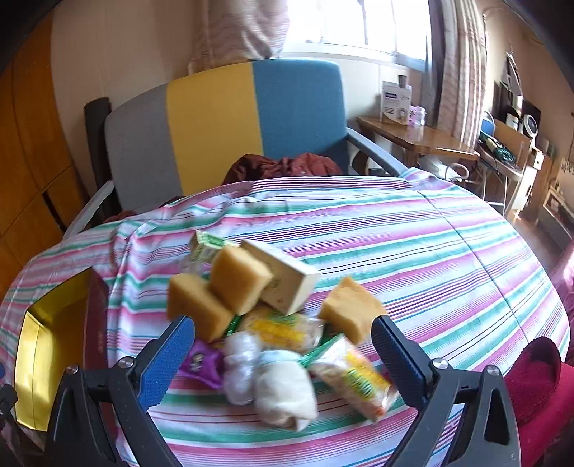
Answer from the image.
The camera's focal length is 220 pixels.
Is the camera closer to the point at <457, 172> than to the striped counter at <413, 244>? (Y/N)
N.
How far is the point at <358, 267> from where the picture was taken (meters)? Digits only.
0.315
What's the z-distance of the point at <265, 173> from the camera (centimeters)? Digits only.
59.4
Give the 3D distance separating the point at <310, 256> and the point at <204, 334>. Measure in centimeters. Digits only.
19.6
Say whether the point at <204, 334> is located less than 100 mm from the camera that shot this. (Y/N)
N.
